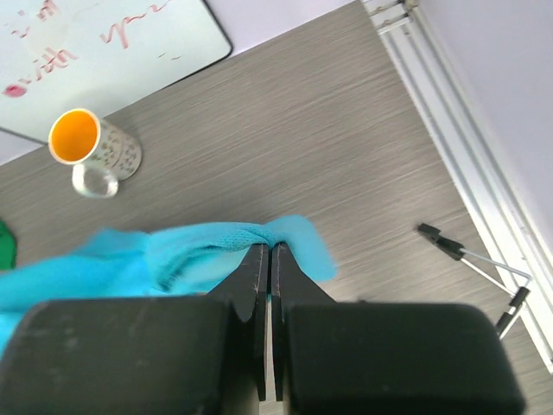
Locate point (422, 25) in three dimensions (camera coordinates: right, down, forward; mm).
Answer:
(256, -320, 591)

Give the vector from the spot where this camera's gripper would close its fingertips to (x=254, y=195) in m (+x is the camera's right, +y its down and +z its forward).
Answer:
(-0.036, -0.037, 0.418)

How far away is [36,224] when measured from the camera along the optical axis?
632mm

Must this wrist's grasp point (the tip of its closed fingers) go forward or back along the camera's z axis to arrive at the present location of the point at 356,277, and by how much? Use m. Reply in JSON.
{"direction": "forward", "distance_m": 0.370}

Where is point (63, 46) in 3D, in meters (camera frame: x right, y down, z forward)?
(-0.298, -0.224, 0.466)

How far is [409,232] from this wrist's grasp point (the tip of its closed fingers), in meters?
0.420

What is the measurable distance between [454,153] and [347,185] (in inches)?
6.96

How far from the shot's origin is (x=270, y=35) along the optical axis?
1.973ft

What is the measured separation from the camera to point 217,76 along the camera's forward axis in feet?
2.020

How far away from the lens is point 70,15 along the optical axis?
1.408 feet

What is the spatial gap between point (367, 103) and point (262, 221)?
0.861 ft

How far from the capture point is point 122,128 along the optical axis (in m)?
0.633

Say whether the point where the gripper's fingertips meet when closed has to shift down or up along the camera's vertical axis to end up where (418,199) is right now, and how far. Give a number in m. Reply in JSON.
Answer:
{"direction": "up", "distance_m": 0.030}

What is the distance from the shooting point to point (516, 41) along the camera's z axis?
421 millimetres

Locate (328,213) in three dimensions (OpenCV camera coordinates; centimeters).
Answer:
(8.1, 1.1, 54.2)

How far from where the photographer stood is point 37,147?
656mm

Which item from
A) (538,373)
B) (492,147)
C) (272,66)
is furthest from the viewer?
(272,66)

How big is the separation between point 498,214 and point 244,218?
1.303 feet

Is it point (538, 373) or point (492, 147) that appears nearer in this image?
point (538, 373)

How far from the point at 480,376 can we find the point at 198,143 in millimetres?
606

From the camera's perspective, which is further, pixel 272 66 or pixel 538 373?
pixel 272 66

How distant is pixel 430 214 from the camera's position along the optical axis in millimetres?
515

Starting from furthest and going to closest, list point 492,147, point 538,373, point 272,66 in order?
point 272,66 > point 492,147 > point 538,373

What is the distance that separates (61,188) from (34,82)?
20.5cm

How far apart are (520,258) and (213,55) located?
0.593 meters

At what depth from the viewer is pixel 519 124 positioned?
474mm
